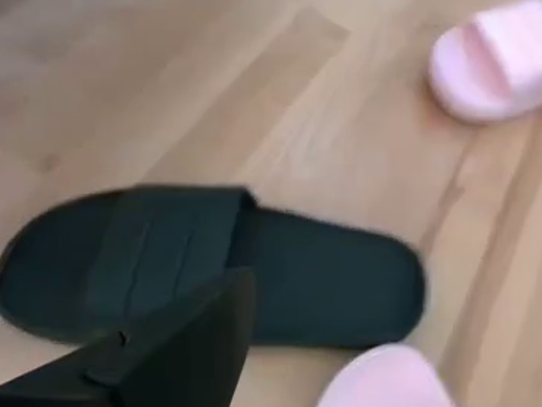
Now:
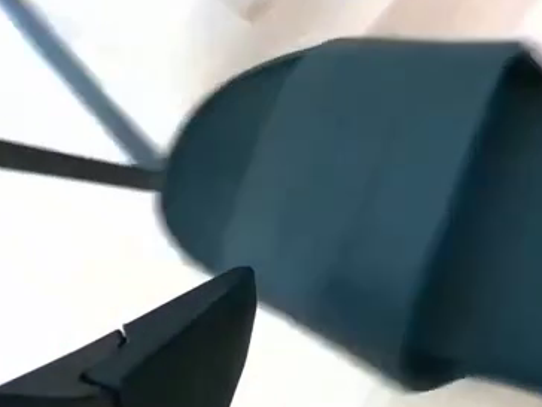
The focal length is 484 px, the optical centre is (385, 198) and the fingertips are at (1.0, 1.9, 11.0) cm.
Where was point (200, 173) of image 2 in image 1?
[37, 265]
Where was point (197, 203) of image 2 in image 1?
[34, 286]
